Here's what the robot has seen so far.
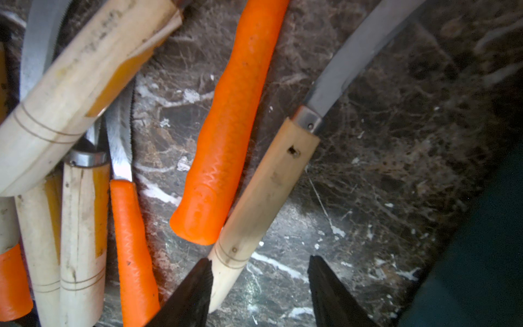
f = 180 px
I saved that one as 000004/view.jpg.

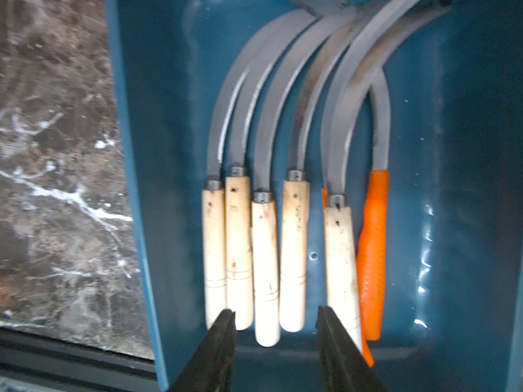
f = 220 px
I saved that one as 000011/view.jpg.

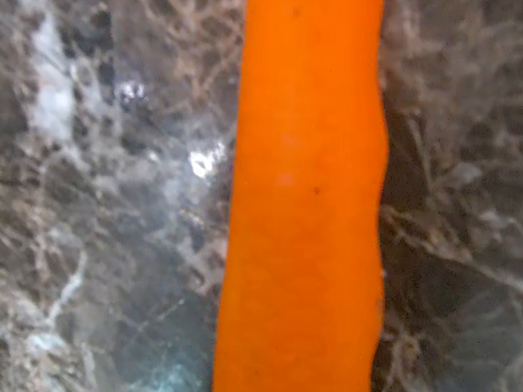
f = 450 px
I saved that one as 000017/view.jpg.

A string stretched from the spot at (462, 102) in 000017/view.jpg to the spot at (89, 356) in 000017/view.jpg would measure 8.8 centimetres.
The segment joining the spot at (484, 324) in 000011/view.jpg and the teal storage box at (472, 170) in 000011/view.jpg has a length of 10.2 centimetres.
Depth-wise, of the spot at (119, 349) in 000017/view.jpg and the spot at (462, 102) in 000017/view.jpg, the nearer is the spot at (462, 102) in 000017/view.jpg.
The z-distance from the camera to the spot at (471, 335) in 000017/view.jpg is 8.3 centimetres.
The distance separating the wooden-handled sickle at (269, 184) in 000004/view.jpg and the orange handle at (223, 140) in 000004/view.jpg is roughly 3.1 centimetres.
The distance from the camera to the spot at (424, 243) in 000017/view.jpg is 7.8 centimetres.
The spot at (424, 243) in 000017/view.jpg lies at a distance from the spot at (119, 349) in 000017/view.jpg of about 6.6 centimetres.
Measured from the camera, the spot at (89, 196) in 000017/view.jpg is 8.4 centimetres away.
